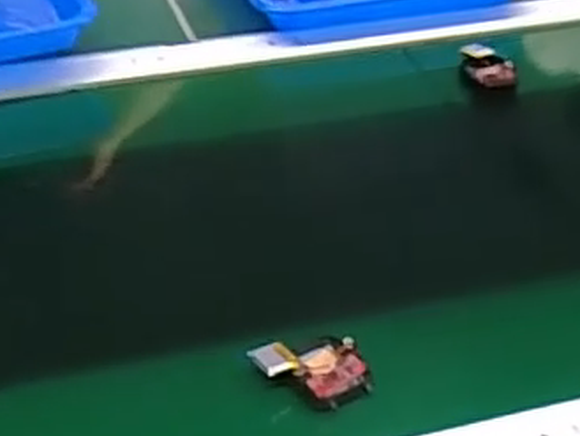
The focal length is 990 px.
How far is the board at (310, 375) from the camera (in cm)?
51.7
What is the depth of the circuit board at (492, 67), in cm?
76.9
